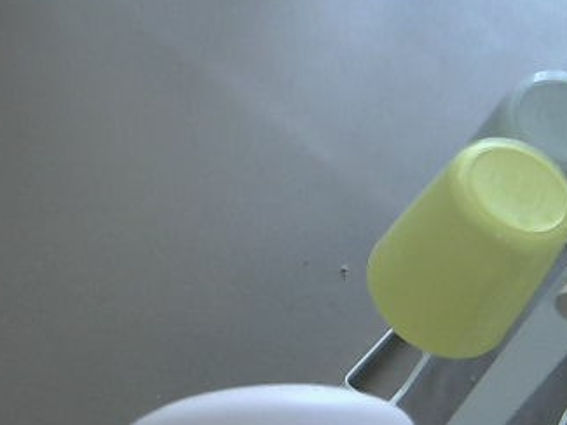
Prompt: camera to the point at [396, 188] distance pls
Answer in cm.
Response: 52.4 centimeters.

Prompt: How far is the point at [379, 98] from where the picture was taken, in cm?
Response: 56.9 centimeters.

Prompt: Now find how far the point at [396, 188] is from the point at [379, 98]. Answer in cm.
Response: 7.8 centimeters.

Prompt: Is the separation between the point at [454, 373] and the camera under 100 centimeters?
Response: Yes.

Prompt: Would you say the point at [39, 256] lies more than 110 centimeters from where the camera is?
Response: No.

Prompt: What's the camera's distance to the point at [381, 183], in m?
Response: 0.524 meters.

